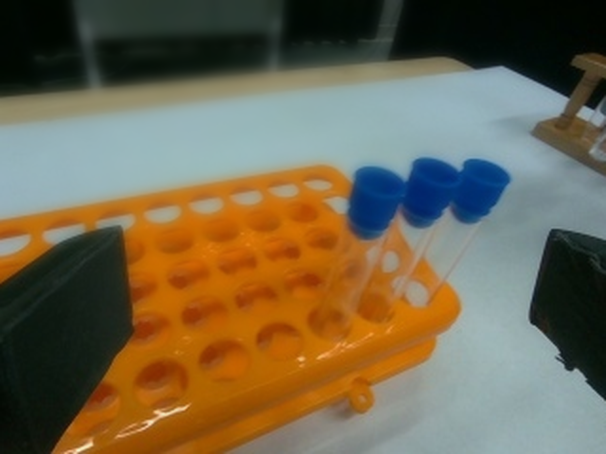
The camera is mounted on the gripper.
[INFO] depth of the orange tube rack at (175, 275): 18 centimetres
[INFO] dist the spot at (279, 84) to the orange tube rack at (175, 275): 39 centimetres
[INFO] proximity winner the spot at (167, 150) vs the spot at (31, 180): the spot at (31, 180)
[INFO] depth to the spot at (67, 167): 30 centimetres
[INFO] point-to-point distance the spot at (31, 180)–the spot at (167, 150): 10 centimetres
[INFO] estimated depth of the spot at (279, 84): 51 centimetres
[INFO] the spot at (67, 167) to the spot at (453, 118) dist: 38 centimetres
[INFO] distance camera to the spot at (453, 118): 45 centimetres
